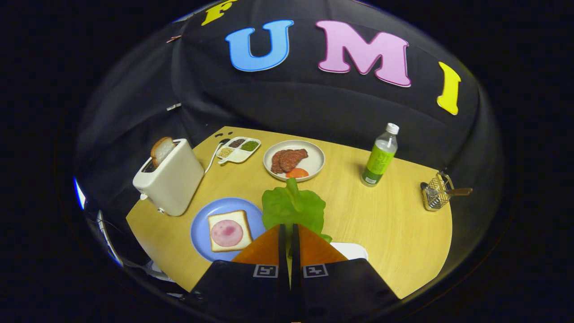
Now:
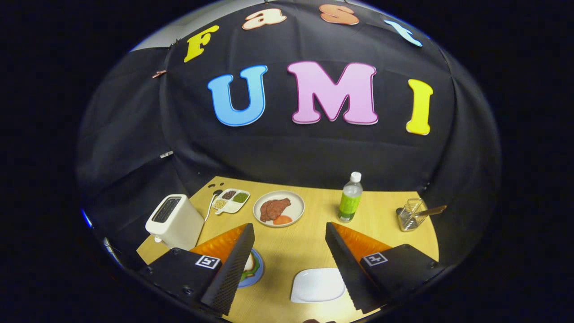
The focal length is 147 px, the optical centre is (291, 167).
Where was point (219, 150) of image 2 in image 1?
[231, 99]
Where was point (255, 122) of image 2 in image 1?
[276, 67]
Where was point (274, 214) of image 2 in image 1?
[288, 165]
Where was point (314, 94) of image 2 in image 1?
[344, 47]
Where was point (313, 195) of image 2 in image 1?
[334, 150]
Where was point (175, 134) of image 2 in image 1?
[185, 87]
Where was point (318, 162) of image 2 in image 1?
[342, 116]
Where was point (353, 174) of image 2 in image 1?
[390, 125]
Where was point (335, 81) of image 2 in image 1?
[367, 41]
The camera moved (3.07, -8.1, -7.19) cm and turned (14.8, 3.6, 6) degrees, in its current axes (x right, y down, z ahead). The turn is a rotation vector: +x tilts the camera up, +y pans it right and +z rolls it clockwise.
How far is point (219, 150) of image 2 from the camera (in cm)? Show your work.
Match in image 1: (231, 99)
Lens distortion: too large to triangulate
Depth ≈ 76.8 cm
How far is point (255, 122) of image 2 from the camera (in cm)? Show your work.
Match in image 1: (276, 67)
Lens distortion: too large to triangulate
Depth ≈ 62.9 cm
